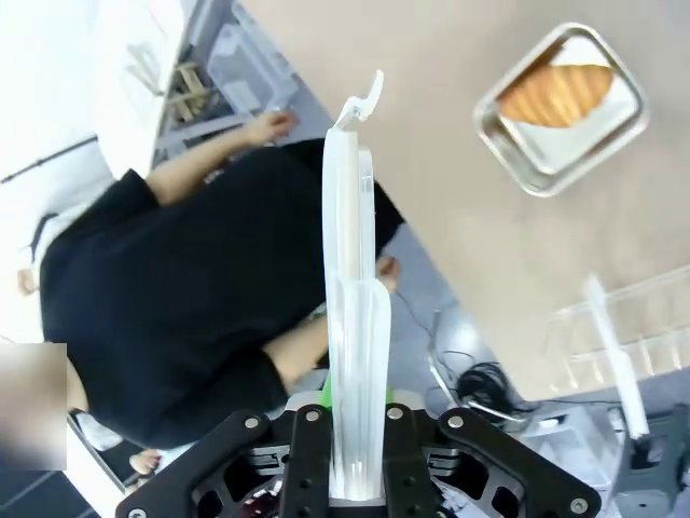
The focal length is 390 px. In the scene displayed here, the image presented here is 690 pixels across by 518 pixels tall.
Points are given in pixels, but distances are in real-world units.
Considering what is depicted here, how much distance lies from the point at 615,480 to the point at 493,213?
5.504 feet

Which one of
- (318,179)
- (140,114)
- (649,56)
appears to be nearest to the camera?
(649,56)

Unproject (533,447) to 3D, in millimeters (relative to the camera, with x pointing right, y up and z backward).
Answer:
(983, -979, -1718)

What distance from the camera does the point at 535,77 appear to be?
354 mm

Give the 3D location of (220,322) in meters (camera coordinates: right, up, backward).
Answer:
(-0.185, -0.093, -0.557)

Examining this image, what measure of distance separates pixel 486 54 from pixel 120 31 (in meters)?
1.12

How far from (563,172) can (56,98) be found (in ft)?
7.23

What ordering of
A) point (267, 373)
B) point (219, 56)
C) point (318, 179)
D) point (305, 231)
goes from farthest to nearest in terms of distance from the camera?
1. point (219, 56)
2. point (318, 179)
3. point (305, 231)
4. point (267, 373)

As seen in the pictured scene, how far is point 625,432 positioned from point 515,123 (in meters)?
1.89

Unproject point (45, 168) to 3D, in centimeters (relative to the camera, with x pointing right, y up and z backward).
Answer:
(-183.1, 55.5, -185.2)

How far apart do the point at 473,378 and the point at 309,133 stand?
1.55 meters

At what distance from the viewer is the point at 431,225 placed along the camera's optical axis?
59.7cm

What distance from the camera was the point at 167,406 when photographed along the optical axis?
19.81 inches

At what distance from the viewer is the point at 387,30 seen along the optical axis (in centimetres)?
47.5

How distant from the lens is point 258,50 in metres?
1.69

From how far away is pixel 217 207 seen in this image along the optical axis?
600mm

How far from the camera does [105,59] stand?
108.5 centimetres

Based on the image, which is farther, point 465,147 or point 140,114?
point 140,114

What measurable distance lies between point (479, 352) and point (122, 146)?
73.39 inches

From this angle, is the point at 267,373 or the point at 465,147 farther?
the point at 267,373

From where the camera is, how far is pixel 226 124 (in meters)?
1.77

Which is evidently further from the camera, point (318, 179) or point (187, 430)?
point (318, 179)

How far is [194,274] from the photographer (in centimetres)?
55.2
